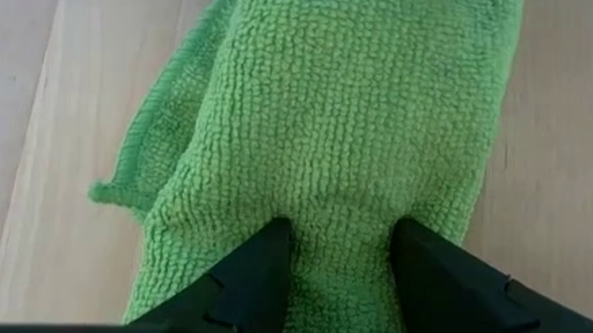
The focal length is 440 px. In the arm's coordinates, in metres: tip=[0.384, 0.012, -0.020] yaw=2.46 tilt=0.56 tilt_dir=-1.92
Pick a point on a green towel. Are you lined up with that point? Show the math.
Green towel: at (316, 121)
Where the gripper would land: (346, 244)
Error right in the picture: about -0.005 m
Error up in the picture: about 0.028 m
Picture right, in the arm's axes = (cos(yaw), sin(yaw)) = (cos(2.46), sin(2.46)) = (-0.777, 0.630)
Picture up, in the arm's axes = (-sin(yaw), cos(yaw)) = (-0.630, -0.777)
Move = error right * picture right + error up * picture up = -0.005 * (-0.777, 0.630) + 0.028 * (-0.630, -0.777) = (-0.014, -0.025) m
New position = tip + move = (0.384, 0.012) + (-0.014, -0.025) = (0.370, -0.013) m
Distance to move = sqrt((-0.014)^2 + (-0.025)^2) = 0.029 m
Lined up (within 0.02 m)? 0.029 >= 0.02, so no
